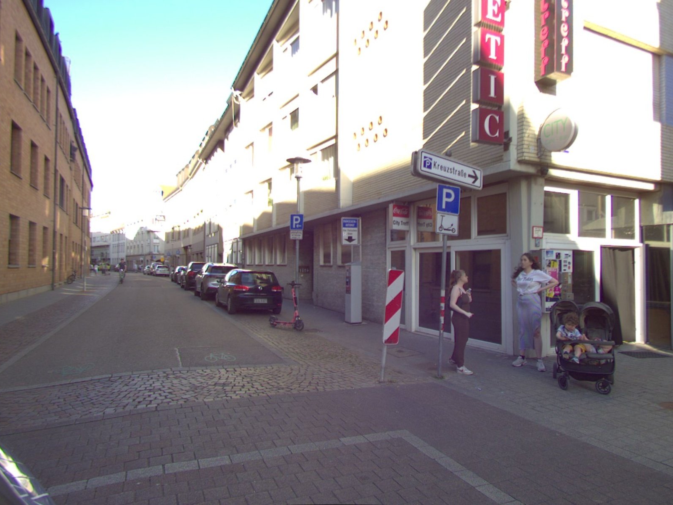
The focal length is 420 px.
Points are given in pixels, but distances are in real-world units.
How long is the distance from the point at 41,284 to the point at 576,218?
2485cm

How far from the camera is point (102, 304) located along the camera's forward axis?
15.7 m

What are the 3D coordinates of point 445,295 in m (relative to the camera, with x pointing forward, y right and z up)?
(6.19, 1.61, -0.61)

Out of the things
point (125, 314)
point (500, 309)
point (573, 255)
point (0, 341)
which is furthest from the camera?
point (125, 314)

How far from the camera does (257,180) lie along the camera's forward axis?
22396 mm

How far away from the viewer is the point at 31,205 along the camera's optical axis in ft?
65.4

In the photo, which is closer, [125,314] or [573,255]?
[573,255]

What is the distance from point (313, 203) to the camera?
15.2 metres

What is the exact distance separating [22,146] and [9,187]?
267 cm

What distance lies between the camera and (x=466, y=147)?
8.18 metres

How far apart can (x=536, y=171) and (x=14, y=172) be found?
19.5m

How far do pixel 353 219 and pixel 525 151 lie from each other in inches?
221

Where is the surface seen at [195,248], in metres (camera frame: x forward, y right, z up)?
(47.80, -15.97, 0.48)

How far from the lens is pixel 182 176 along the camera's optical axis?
2484 inches

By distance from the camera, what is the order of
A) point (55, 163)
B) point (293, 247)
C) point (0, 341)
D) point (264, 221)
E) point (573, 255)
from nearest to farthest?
point (573, 255)
point (0, 341)
point (293, 247)
point (264, 221)
point (55, 163)

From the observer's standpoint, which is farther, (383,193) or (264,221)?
(264,221)

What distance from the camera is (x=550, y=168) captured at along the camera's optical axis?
270 inches

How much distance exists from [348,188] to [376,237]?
184 centimetres

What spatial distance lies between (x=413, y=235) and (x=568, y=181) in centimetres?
349

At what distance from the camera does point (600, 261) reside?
311 inches

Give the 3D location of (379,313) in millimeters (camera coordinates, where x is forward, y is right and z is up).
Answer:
(11308, 1154, -1601)

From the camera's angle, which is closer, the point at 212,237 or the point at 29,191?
the point at 29,191

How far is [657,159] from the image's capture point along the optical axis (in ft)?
26.2
